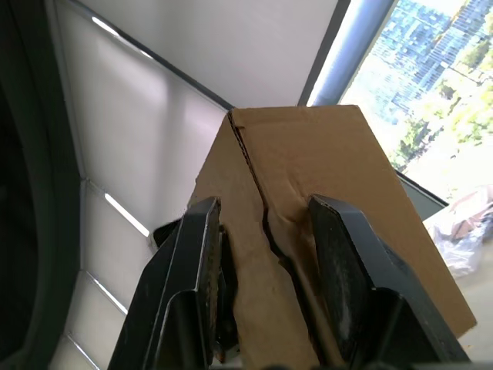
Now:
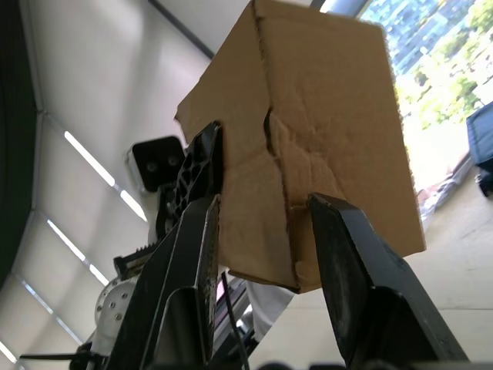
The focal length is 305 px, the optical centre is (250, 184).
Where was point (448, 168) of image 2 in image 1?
[489, 194]
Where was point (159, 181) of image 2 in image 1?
hidden
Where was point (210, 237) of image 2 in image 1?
on the gripper
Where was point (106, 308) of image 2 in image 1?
out of view
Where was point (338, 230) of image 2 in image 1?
on the gripper
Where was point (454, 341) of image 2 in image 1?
on the gripper
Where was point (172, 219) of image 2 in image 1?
hidden
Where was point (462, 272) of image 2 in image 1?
out of view
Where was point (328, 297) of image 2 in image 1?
on the gripper
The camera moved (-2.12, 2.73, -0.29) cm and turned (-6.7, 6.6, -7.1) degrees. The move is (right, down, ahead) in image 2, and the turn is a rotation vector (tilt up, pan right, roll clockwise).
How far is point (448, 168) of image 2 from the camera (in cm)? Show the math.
Same point in image 1: (489, 194)
Lens distortion: small
Without the rotation = (489, 194) rotated by (6.7, -6.6, 7.1) degrees = (436, 184)
Disparity in y = 184 - 168 = 16 px
Pixels from centre = 184 - 184 = 0 px
Depth = (focal length · move down - pixels from centre · move ahead) / disparity = (305 · 2.73 - 0 · (-0.29)) / 16 = (832.65 - 0) / 16 = 832.65 / 16 = 52.0 cm
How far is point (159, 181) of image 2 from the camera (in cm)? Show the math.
Same point in image 1: hidden, so can't triangulate
Estimated depth ≈ 22.7 cm
